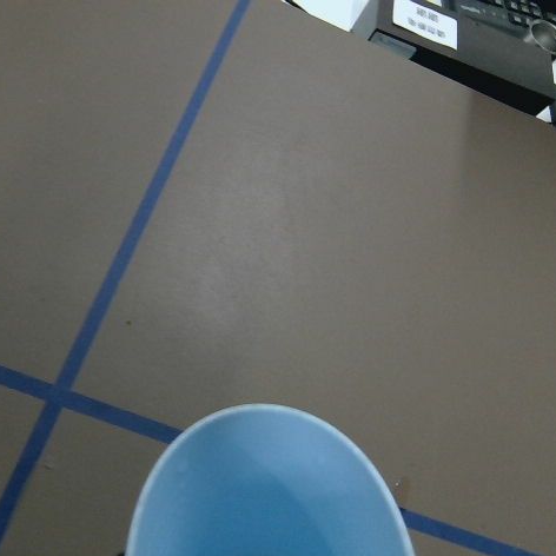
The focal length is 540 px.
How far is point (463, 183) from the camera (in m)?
0.47
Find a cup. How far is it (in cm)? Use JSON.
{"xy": [259, 485], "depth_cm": 16.9}
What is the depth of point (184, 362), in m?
0.34
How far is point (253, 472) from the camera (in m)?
0.17
